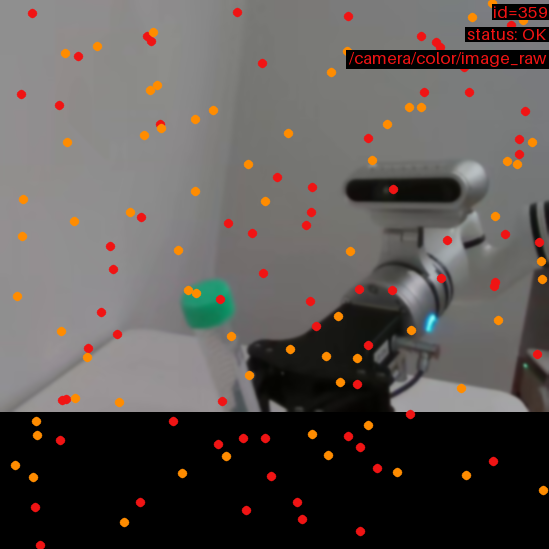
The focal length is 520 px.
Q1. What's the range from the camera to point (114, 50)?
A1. 604mm, roughly.

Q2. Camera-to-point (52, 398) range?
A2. 571mm, roughly.

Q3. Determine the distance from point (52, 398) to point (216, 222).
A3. The distance is about 460mm.

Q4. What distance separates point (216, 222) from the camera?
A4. I'd estimate 972mm.

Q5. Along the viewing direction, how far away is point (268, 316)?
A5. It's roughly 963mm from the lens.

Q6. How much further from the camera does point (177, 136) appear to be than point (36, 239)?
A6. I'd say 253mm.

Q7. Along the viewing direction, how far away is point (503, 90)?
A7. I'd say 802mm.

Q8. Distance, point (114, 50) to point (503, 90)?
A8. ~570mm

